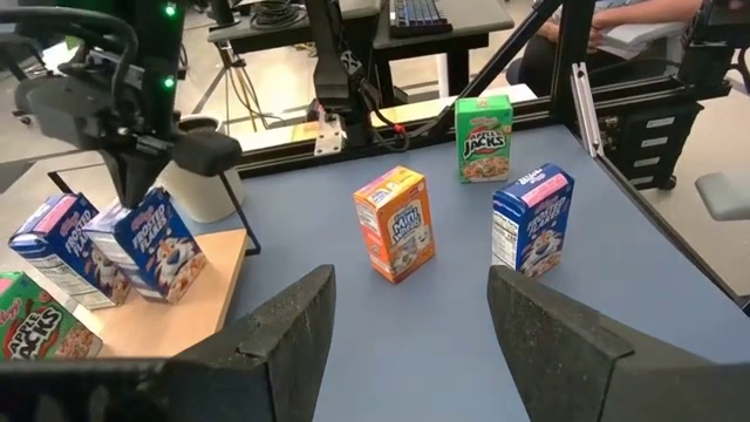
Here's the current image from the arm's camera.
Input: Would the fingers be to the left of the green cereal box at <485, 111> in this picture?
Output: Yep
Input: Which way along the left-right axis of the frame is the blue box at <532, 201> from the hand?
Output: Right
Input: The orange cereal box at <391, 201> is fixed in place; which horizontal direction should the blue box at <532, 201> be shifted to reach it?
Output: Left
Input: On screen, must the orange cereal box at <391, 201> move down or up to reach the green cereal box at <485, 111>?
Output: Up
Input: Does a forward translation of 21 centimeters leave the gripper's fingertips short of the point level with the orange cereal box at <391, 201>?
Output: Yep
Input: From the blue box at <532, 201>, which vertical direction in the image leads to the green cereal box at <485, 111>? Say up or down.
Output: Up
